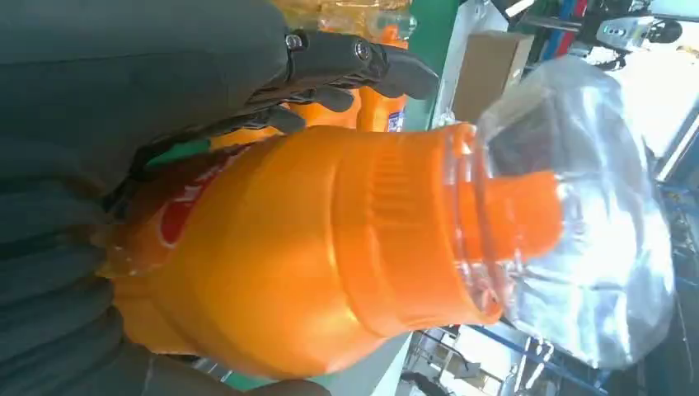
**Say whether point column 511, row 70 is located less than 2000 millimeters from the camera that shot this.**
Yes

